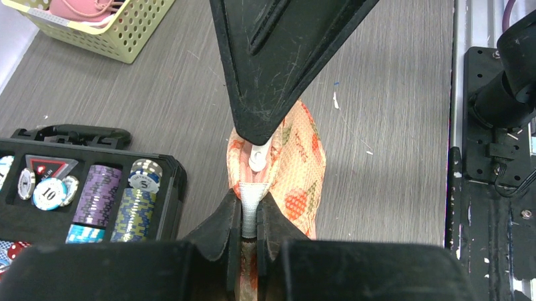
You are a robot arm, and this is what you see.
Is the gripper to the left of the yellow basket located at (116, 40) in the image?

nope

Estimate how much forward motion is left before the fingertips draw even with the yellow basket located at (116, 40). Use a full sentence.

Moving straight along its axis, the tool tip reaches the level of the yellow basket located at (116, 40) after 32.9 centimeters.

